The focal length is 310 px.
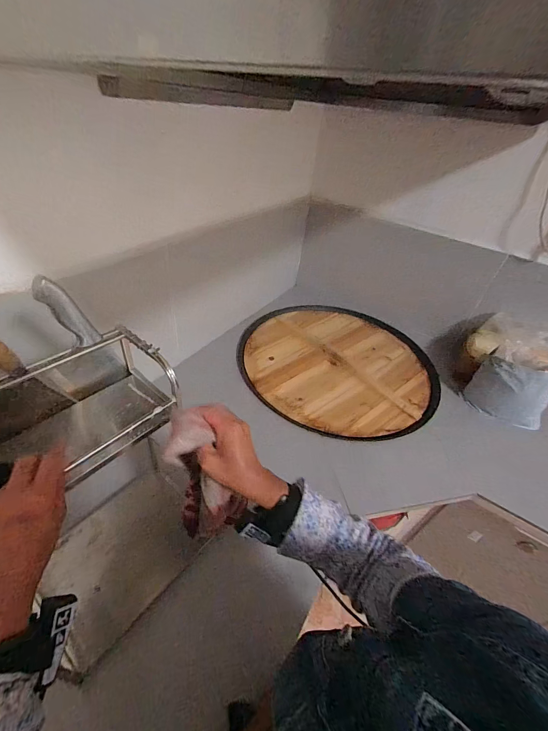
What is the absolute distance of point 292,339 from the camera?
1193 millimetres

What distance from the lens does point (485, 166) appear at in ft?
3.38

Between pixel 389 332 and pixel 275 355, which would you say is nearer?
pixel 275 355

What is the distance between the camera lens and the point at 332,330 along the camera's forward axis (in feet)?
4.15

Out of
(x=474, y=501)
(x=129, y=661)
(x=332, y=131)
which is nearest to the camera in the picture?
(x=129, y=661)

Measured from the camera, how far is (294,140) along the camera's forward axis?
1.20m

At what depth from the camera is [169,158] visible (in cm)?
76.0

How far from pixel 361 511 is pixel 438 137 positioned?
4.388 feet

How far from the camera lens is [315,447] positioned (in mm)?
891

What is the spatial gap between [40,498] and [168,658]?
453 millimetres

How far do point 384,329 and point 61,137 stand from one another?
1.18 meters

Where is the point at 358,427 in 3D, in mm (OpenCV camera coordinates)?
(241, 179, 891)

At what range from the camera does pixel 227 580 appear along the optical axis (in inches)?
24.98

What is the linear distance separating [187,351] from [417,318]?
1089 millimetres

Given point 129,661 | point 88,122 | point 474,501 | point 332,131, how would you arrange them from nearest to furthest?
1. point 129,661
2. point 88,122
3. point 474,501
4. point 332,131

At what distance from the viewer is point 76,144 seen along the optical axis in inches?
23.28

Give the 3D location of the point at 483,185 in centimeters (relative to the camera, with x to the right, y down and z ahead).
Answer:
(71.6, -61.6, 106.4)

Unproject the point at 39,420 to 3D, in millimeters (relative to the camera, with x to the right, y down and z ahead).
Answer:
(-327, 76, 435)

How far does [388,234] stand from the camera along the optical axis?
4.816ft

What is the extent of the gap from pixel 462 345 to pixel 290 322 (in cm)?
63.6

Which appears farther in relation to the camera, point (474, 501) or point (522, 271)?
point (522, 271)

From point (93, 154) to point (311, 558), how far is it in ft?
2.64

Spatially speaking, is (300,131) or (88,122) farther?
(300,131)
